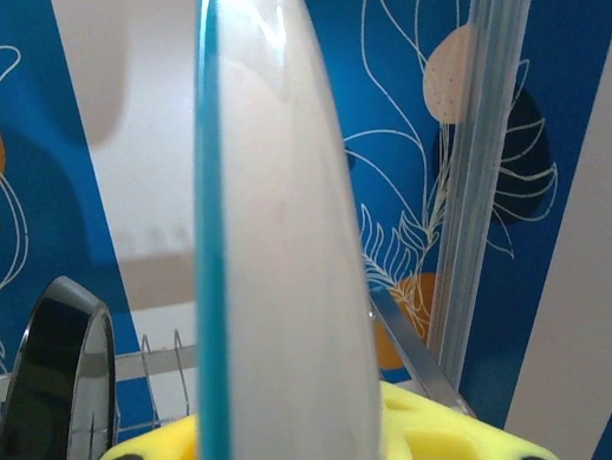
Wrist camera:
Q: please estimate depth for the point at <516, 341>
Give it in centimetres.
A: It's about 51.7 centimetres away.
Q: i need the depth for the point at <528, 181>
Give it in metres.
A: Roughly 0.463 metres.
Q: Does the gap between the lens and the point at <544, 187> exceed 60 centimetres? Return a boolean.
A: false
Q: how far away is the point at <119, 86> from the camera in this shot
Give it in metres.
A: It's roughly 0.412 metres from the lens.
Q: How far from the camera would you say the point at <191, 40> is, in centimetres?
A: Depth: 41.0 centimetres.
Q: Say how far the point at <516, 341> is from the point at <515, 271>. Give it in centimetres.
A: ~8.3 centimetres
